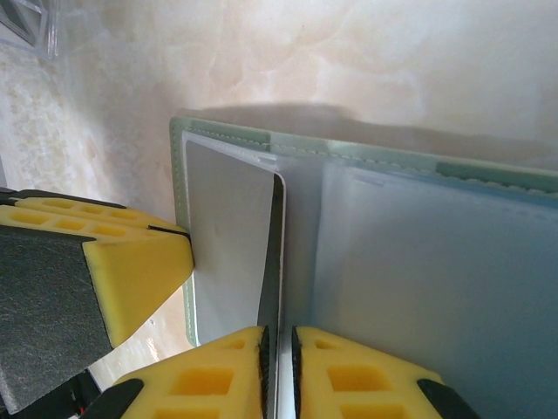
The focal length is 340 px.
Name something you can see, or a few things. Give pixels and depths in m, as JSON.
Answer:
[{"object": "silver-grey rectangular card", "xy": [230, 228], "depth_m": 0.118}]

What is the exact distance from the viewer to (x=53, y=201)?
13.2cm

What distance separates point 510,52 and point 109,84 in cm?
17.1

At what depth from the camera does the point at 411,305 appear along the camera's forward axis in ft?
0.245

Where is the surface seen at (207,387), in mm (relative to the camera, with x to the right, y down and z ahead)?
(-15, 36, 70)

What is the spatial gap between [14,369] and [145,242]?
51 millimetres

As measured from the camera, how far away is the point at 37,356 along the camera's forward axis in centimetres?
10.1

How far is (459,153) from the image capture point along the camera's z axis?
65 millimetres

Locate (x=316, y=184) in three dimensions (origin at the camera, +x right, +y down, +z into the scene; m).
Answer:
(0.009, -0.007, 0.088)

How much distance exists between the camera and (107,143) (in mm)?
188

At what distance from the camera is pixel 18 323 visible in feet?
0.319

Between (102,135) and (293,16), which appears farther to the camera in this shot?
(102,135)

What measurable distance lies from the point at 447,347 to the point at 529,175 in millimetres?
38

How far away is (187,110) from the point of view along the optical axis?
0.126 meters

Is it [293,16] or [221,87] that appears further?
[221,87]

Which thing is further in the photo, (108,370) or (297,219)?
(108,370)

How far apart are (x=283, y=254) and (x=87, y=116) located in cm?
16.6

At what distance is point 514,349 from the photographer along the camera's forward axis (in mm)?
63
